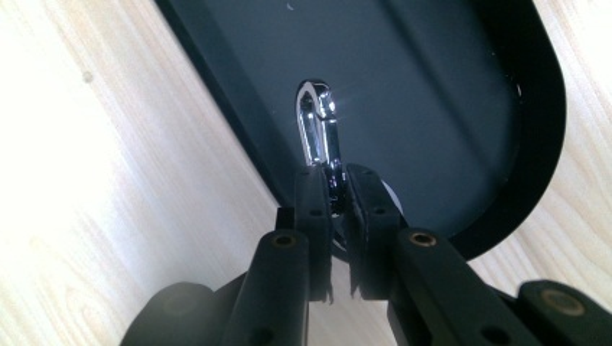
Q: Tell me how far into the scene the shiny chrome snap hook @ (319, 123) sits, measured from the camera. (in millimetres)
A: 101 millimeters
Q: Compute the depth of the spot at pixel (44, 203) in camera coordinates. (in millimetres)
A: 180 millimeters
Q: Give the depth of the spot at pixel (413, 170) relative to the camera. (in millimetres)
A: 185 millimeters
Q: Tell me how far it is between the spot at pixel (501, 255) and the shiny chrome snap hook @ (319, 123). (in millimetres)
A: 162 millimeters
